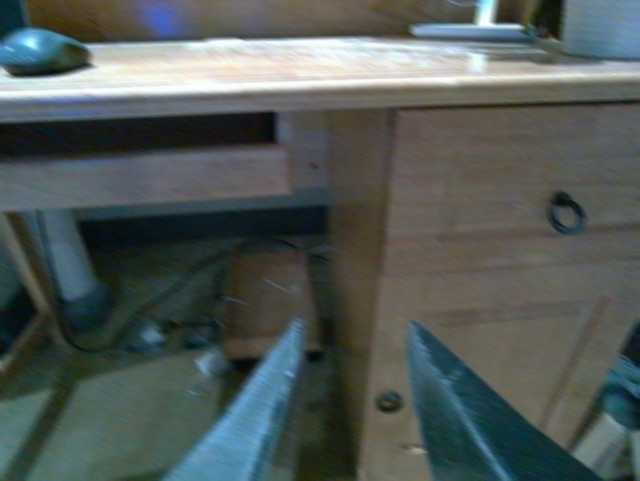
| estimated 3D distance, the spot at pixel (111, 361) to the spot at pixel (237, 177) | 89.2 cm. |
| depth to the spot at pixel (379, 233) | 47.0 cm. |
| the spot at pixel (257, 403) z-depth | 7.0 cm. |
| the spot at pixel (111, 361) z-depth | 104.1 cm. |
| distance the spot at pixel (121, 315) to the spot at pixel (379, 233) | 100.5 cm. |
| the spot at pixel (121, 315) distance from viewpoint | 118.8 cm. |
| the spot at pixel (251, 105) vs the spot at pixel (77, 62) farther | The spot at pixel (77, 62). |
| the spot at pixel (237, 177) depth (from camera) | 38.0 cm. |
